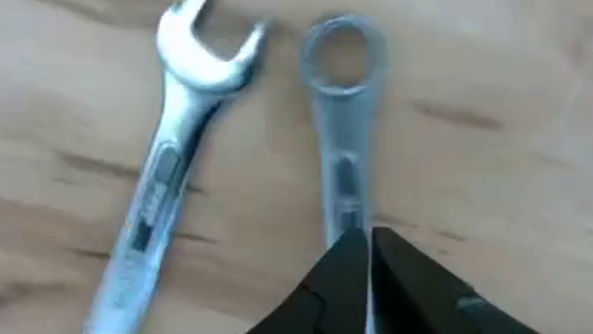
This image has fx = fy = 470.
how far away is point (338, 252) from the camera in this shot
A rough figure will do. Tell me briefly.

The camera sees point (338, 252) at a depth of 9 centimeters.

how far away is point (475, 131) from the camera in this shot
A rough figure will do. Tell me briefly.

The camera sees point (475, 131) at a depth of 11 centimeters.

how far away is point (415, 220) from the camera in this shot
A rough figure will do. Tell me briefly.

The camera sees point (415, 220) at a depth of 12 centimeters.

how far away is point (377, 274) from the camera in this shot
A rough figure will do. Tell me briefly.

The camera sees point (377, 274) at a depth of 9 centimeters.

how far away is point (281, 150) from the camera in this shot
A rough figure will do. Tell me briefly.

The camera sees point (281, 150) at a depth of 12 centimeters.

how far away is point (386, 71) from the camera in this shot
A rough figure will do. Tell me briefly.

The camera sees point (386, 71) at a depth of 11 centimeters.

